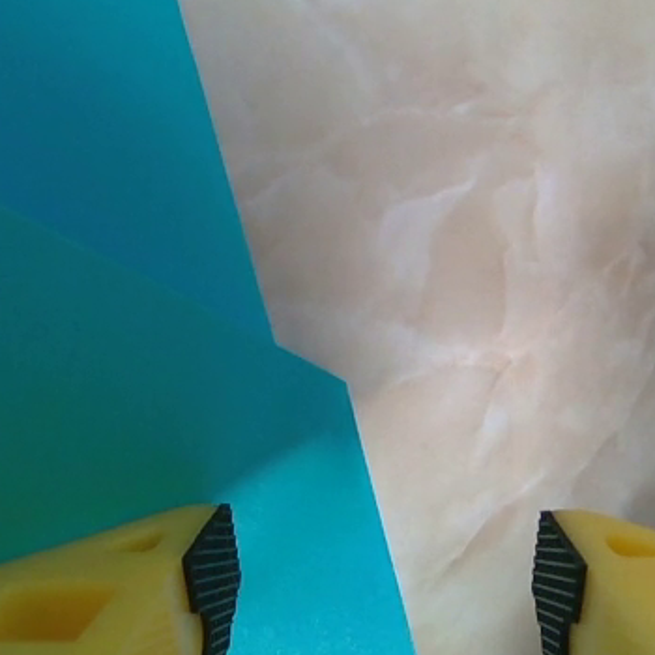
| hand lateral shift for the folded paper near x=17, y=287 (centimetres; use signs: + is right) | -4 |
